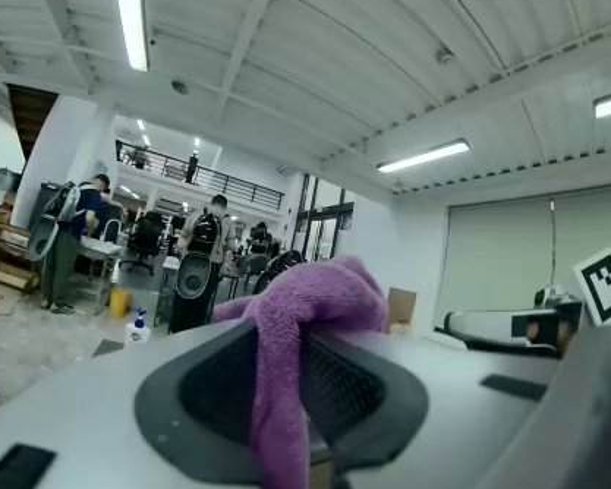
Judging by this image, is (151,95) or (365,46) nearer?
(365,46)

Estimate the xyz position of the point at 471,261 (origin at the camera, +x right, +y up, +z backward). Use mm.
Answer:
(2758, -351, -3387)

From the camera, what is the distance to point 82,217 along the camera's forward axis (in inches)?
57.71

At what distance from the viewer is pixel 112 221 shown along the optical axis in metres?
2.132

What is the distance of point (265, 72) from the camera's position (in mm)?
1743

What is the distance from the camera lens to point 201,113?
2.480 metres

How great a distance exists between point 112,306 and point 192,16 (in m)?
3.074

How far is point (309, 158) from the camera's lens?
348.3 cm

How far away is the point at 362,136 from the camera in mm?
2723

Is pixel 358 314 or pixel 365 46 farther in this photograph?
pixel 365 46

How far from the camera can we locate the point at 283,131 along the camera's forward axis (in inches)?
112.51

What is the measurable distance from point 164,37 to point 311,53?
4.577 feet

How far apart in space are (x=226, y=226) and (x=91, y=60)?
106.44 inches

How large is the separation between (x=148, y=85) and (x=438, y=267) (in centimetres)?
520.8

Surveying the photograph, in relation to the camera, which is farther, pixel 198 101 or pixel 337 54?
pixel 198 101

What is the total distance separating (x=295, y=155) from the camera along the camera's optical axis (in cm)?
334.2

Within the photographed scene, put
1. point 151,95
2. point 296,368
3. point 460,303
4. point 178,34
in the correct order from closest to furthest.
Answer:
point 296,368
point 178,34
point 151,95
point 460,303

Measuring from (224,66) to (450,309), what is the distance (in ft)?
15.513

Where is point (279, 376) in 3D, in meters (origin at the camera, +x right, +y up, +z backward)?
(-0.010, -0.062, -0.096)

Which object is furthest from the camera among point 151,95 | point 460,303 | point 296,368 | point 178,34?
point 460,303

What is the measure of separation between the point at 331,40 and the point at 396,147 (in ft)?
5.573

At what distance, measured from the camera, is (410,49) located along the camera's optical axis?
1275mm

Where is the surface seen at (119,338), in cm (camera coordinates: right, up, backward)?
(-171.9, -99.0, -162.9)
